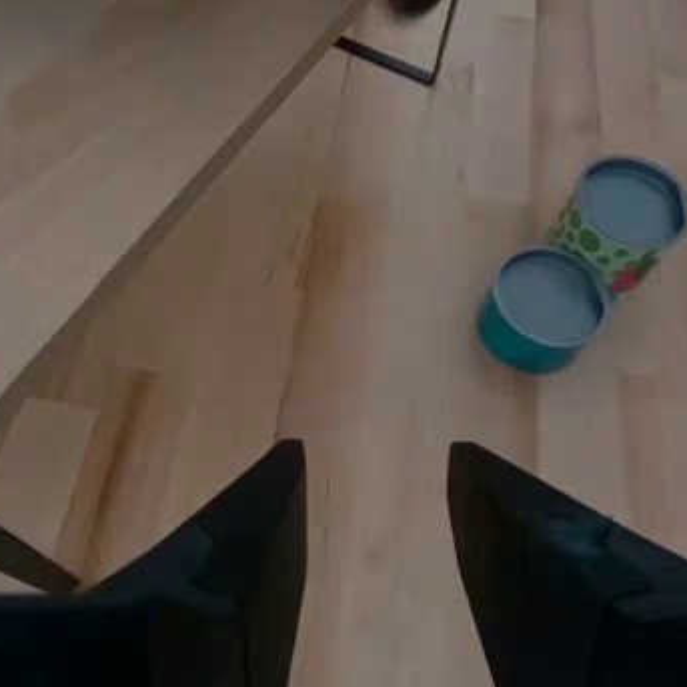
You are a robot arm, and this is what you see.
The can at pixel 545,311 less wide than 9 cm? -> yep
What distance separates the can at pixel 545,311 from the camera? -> approximately 35 cm
